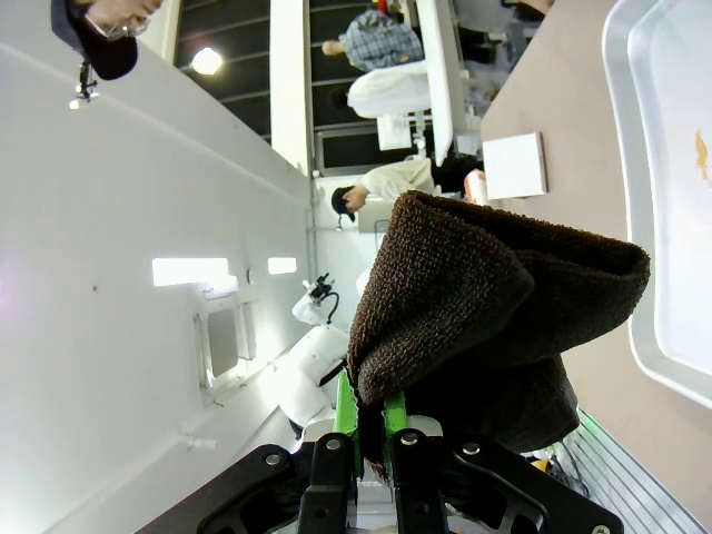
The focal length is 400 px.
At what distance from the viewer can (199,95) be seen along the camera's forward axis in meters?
2.82

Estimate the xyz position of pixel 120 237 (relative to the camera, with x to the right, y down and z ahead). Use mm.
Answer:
(-1326, -206, 2022)

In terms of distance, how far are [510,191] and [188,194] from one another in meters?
2.56

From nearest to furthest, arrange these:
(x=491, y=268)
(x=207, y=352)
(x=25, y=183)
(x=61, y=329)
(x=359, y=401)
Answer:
(x=491, y=268), (x=359, y=401), (x=25, y=183), (x=61, y=329), (x=207, y=352)

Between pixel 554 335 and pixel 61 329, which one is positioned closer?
pixel 554 335

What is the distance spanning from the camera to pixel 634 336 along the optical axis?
333 mm

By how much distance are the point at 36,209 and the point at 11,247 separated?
228 mm

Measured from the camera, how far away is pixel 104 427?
1737mm

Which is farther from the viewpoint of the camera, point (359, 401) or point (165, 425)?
point (165, 425)

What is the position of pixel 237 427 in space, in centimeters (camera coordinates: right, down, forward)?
(-100.1, 129.4, 316.5)

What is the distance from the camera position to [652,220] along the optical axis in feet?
1.06

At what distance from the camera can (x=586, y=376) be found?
0.51 metres

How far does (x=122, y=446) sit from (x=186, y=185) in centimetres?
180.3

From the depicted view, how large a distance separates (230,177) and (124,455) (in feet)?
7.90

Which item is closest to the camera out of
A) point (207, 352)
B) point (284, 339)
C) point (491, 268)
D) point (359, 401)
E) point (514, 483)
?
point (514, 483)

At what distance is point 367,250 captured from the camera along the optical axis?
572.0 cm

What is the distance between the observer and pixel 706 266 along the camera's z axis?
247mm

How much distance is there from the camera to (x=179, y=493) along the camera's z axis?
88.98 inches

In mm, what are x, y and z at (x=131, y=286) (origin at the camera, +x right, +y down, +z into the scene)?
(-1298, 72, 2108)

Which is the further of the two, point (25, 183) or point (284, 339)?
point (284, 339)

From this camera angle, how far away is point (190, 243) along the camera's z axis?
2.75 m

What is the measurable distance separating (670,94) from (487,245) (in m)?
0.34

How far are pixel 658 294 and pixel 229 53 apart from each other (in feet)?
19.12
